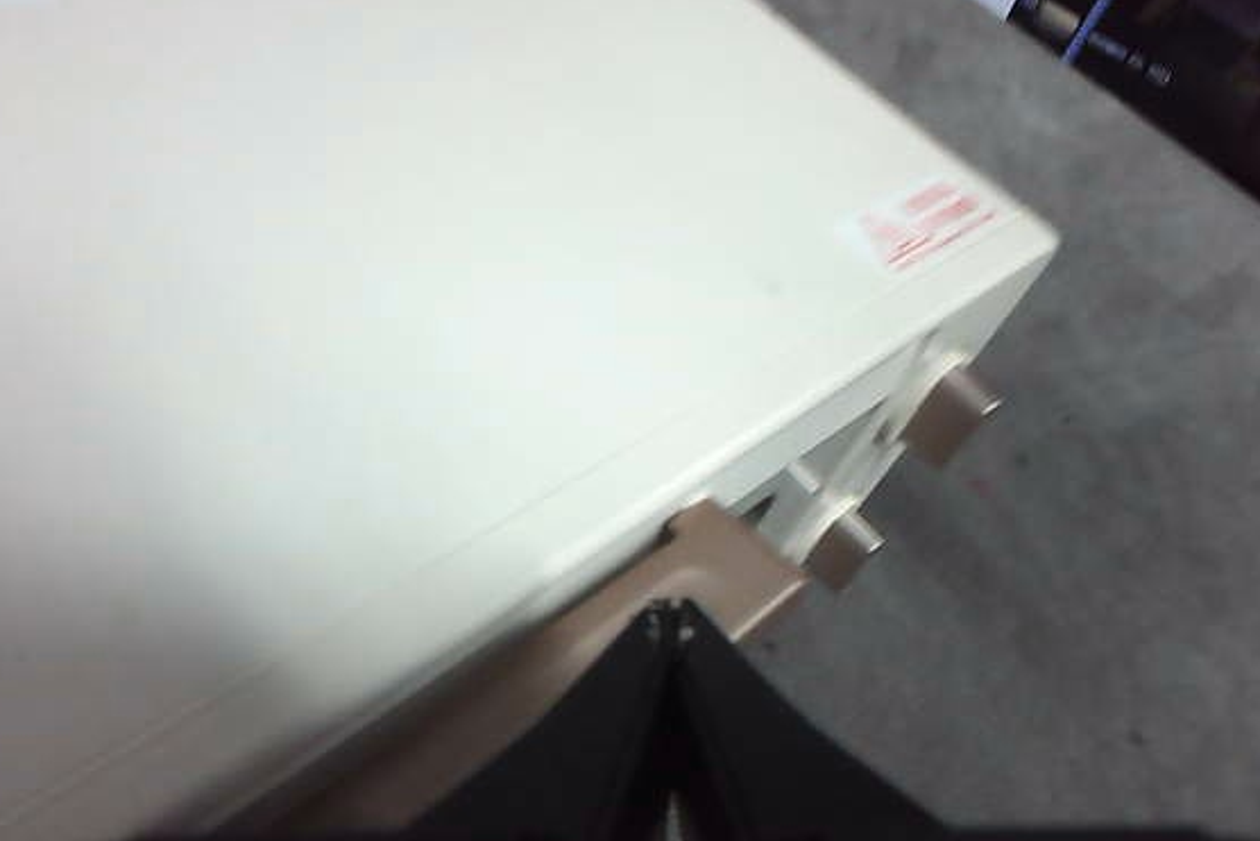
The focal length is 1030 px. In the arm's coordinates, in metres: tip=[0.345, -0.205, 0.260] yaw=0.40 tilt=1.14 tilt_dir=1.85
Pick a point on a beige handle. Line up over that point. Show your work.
Beige handle: pixel (721, 565)
Going straight down, the gripper lands at: (607, 814)
Gap right in the image ≈ 0.022 m
Gap up in the image ≈ 0.054 m
Image right, in the arm's axes = (cos(yaw), sin(yaw)) = (cos(0.40), sin(0.40)) = (0.921, 0.389)
Image up, in the arm's axes = (-sin(yaw), cos(yaw)) = (-0.389, 0.921)
Move = gap right · image right + gap up · image up = 0.022 · (0.921, 0.389) + 0.054 · (-0.389, 0.921) = (-0.001, 0.058) m
Target = tip + move = (0.345, -0.205) + (-0.001, 0.058) = (0.344, -0.147) m
Distance to move = √((-0.001)² + 0.058²) = 0.058 m
Already lined up (within 0.02 m)? 0.058 ≥ 0.02, so no
